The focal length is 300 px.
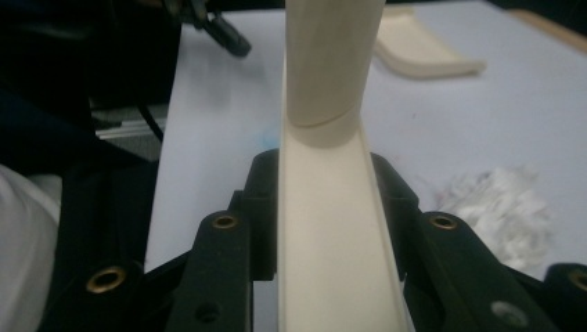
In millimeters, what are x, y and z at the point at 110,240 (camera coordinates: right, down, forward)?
(-147, 60, 240)

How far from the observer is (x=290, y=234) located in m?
0.075

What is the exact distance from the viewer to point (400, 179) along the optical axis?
0.090 m

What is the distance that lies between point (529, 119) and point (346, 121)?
0.272m

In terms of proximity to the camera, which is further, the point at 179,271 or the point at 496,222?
the point at 496,222

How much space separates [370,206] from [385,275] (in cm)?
1.9

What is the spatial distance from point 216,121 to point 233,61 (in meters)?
0.114

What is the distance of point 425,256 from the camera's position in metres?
0.065

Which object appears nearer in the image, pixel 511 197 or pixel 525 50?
pixel 511 197

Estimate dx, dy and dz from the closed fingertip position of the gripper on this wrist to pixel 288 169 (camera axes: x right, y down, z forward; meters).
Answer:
(-0.010, -0.005, -0.023)

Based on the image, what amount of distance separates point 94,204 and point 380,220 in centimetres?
26.0

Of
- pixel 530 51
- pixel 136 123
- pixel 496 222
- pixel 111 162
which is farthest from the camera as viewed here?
pixel 136 123

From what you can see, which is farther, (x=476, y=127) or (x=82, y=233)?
(x=476, y=127)

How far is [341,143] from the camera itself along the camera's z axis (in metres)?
0.095

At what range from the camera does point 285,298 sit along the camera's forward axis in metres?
0.064

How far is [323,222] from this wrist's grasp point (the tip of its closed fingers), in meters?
0.036

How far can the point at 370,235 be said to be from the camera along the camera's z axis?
7.4cm

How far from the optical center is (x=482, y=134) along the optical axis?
0.259 metres

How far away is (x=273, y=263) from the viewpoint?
0.077 meters

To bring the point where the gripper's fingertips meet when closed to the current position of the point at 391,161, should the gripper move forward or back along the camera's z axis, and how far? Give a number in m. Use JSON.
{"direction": "forward", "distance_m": 0.122}

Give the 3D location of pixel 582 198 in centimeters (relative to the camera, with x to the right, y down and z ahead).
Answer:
(20.3, 2.3, 21.0)

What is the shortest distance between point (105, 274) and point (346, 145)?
2.79 inches

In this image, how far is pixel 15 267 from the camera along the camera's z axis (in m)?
0.177

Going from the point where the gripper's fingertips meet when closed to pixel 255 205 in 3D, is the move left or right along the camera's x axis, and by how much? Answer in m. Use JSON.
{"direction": "left", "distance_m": 0.019}

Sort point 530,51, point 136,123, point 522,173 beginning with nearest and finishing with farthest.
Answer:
point 522,173, point 530,51, point 136,123

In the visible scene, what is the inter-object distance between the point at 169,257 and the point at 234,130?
121mm

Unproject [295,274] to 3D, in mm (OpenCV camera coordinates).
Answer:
(1, 24, 68)
